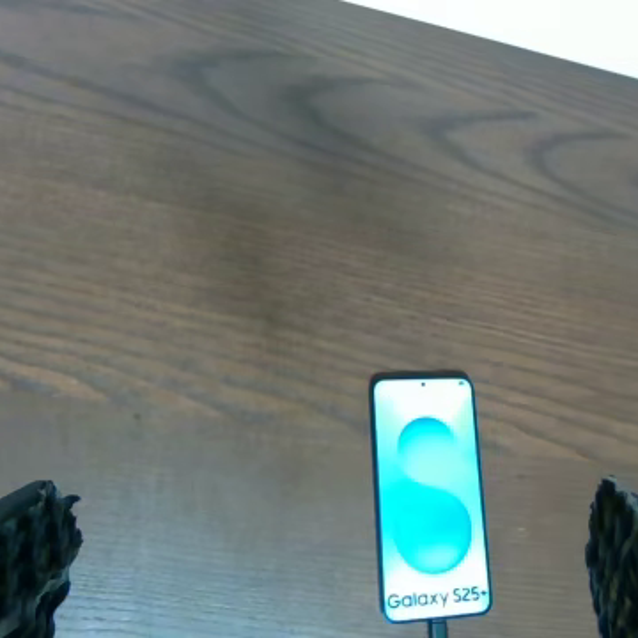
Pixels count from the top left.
Q: Gripper needs to face the phone at column 433, row 557. What's the shift across and up/down?
A: right: 63 millimetres / down: 236 millimetres
Q: How much distance separates the camera from the phone at column 433, row 557?
A: 379 millimetres
